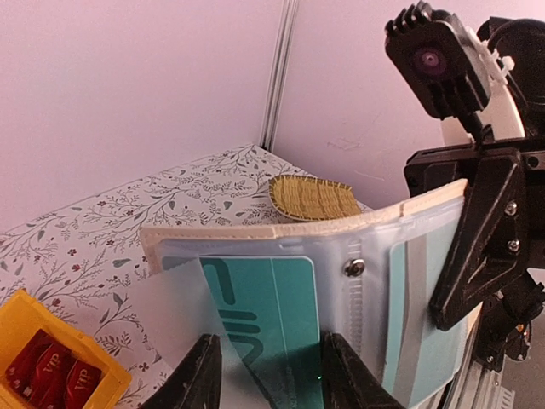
the yellow bin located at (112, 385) sideways correction	Left: 0.173 m
offset from gripper axis to the teal credit card located at (264, 296)	Left: 0.002 m, then up: 0.025 m
gripper approach offset of the yellow bin	0.068 m
